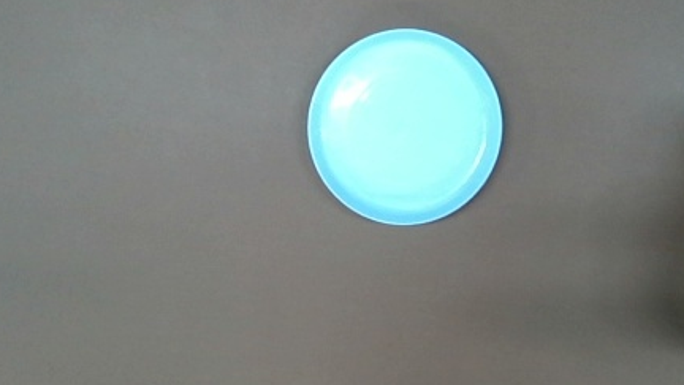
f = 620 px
<question>For the light blue plate, is its width over 40 cm?</question>
<answer>no</answer>
<question>What's the depth to the light blue plate? Roughly is fine. Tell me briefly.</question>
<answer>Looking through the camera, the light blue plate is about 60 cm away.</answer>
